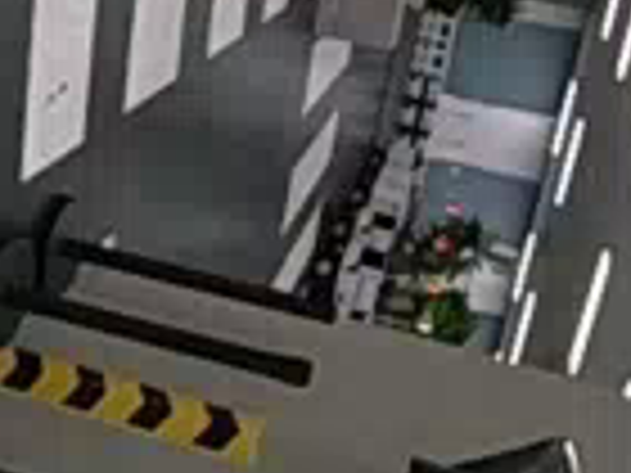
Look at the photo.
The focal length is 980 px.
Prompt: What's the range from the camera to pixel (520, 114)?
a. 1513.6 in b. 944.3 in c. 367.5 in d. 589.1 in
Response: d

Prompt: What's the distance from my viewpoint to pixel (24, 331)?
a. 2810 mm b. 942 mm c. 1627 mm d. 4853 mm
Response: a

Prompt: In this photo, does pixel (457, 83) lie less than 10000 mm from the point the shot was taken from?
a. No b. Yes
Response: a

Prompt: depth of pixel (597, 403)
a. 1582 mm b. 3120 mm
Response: b

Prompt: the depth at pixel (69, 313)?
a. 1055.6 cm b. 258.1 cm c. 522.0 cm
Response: b

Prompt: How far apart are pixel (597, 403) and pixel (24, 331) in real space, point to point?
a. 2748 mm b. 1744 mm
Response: b

